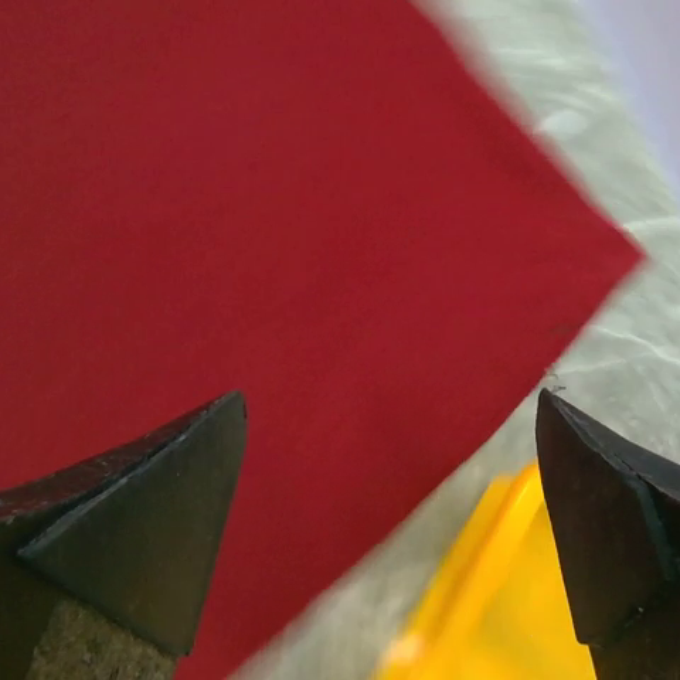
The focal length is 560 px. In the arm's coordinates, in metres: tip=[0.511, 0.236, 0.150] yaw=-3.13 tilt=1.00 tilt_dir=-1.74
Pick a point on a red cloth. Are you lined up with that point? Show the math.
Red cloth: pixel (272, 199)
Going straight down, the gripper lands at: (329, 399)
Offset right in the picture: about -0.030 m
Offset up in the picture: about 0.098 m
Picture right, in the arm's axes = (cos(yaw), sin(yaw)) = (cos(-3.13), sin(-3.13)) = (-1.000, -0.012)
Picture up, in the arm's axes = (-sin(yaw), cos(yaw)) = (0.012, -1.000)
Move = offset right * picture right + offset up * picture up = -0.030 * (-1.000, -0.012) + 0.098 * (0.012, -1.000) = (0.031, -0.098) m
Goal = tip + move = (0.511, 0.236) + (0.031, -0.098) = (0.542, 0.138) m
Length of the move = sqrt(0.031^2 + (-0.098)^2) = 0.103 m
Lined up (within 0.02 m)? 0.103 >= 0.02, so no
